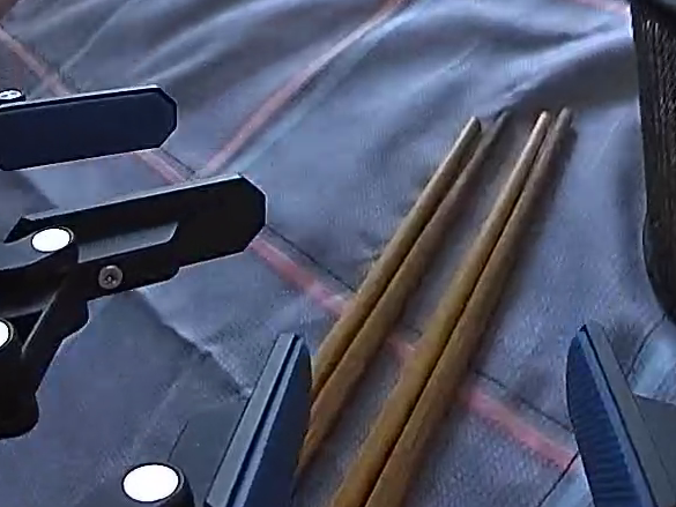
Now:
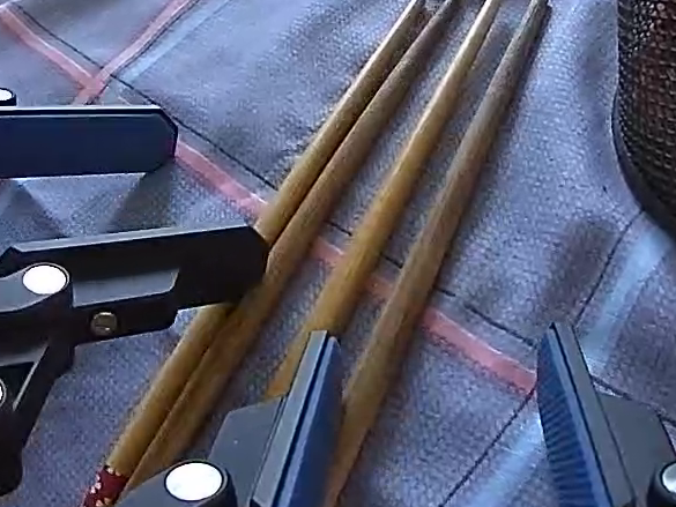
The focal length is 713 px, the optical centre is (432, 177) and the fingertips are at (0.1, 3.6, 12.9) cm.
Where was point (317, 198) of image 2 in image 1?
[389, 300]
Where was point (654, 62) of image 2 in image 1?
[675, 190]
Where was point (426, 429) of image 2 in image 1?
[480, 496]
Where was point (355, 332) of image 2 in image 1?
[421, 414]
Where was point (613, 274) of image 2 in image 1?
[638, 370]
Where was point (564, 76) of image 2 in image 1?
[602, 196]
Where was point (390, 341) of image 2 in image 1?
[450, 423]
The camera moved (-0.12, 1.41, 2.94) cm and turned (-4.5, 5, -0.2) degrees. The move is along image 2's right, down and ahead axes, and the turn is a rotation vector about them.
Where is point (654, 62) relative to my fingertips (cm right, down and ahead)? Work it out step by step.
In image 1: (675, 190)
Lens distortion: too large to triangulate
Depth ≈ 11.9 cm
Right of the camera ≈ 3.9 cm
Down from the camera ≈ -2.0 cm
Offset = (right, down, depth) − fingertips = (3.9, -2.0, 11.9) − (0.1, 3.6, 12.9) = (3.8, -5.6, -1.0) cm
Between the fingers? no
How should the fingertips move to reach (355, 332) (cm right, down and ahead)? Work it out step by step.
In image 1: (421, 414)
Lens distortion: too large to triangulate
Depth ≈ 14.0 cm
Right of the camera = (x − centre x) × depth / focal length = (355 − 432) × 14.0 / 713 = -1.5 cm
Down from the camera = (y − centre y) × depth / focal length = (332 − 177) × 14.0 / 713 = 3.0 cm
Offset = (right, down, depth) − fingertips = (-1.5, 3.0, 14.0) − (0.1, 3.6, 12.9) = (-1.6, -0.6, 1.1) cm
Between the fingers? maybe
